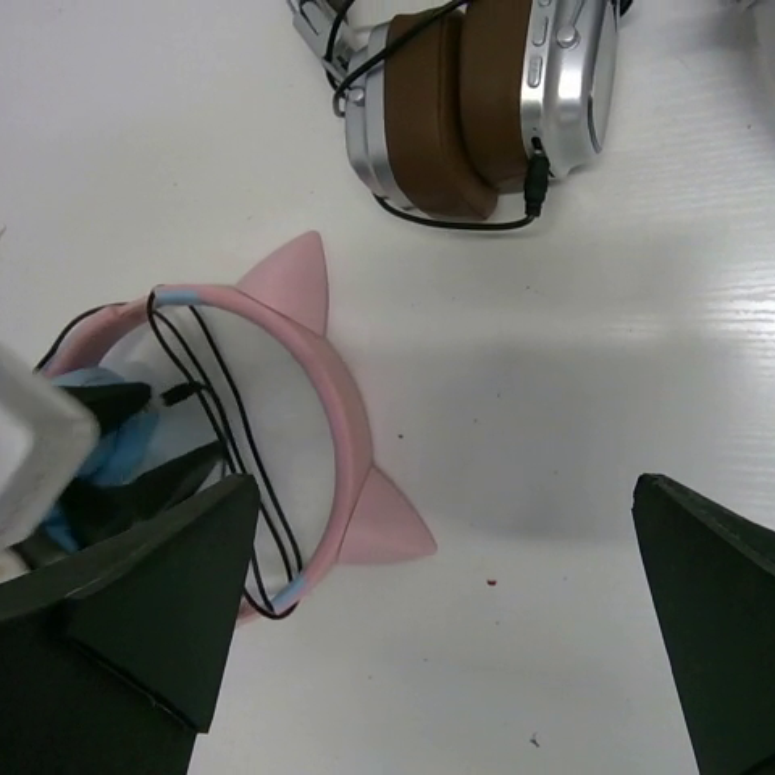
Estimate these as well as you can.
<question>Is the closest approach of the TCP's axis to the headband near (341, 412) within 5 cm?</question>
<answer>No.</answer>
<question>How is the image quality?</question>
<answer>Slightly soft and grainy</answer>
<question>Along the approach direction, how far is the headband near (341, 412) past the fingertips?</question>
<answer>I'd say 11.3 cm.</answer>
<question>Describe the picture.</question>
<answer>A pink cat-ear headset with a black cord and a pair of silver and brown headphones lie on a white surface, with dark gripper fingers at the edges.</answer>
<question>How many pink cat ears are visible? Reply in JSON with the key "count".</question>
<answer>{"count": 2}</answer>
